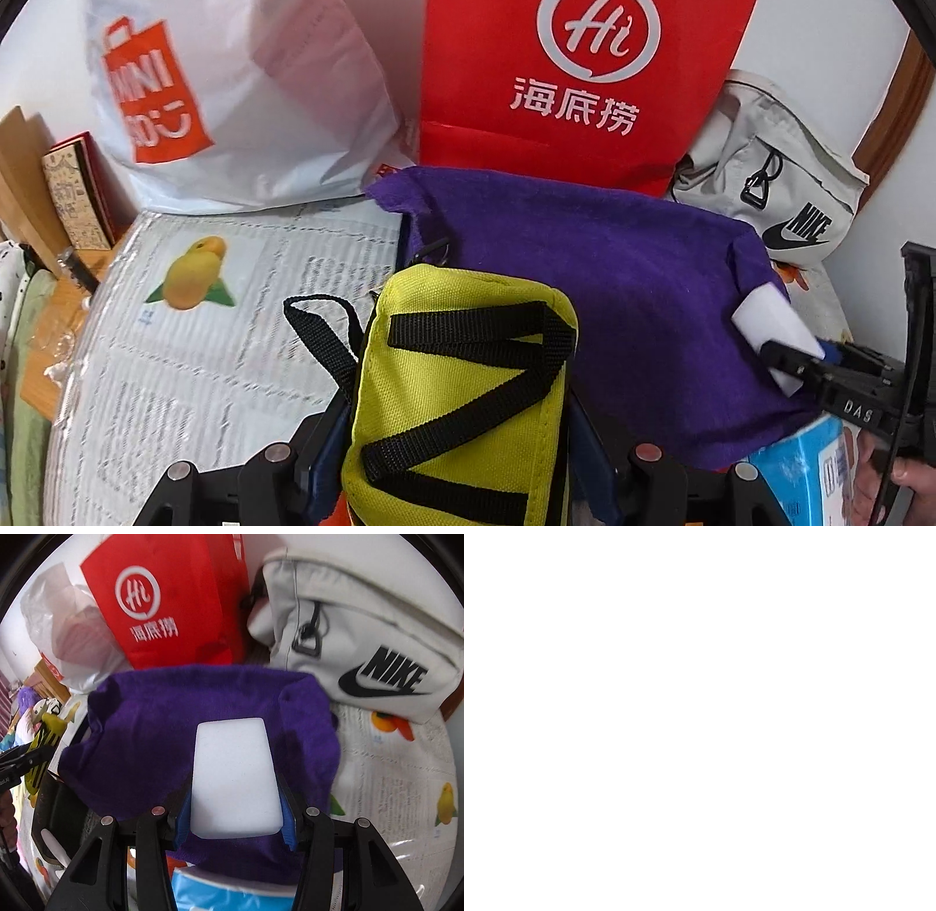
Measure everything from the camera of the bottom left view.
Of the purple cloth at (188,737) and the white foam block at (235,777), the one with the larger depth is the purple cloth.
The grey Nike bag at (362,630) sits 12.2 cm from the camera.
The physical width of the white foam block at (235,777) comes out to 5.0 cm.
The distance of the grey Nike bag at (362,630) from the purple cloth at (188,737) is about 22.6 cm.
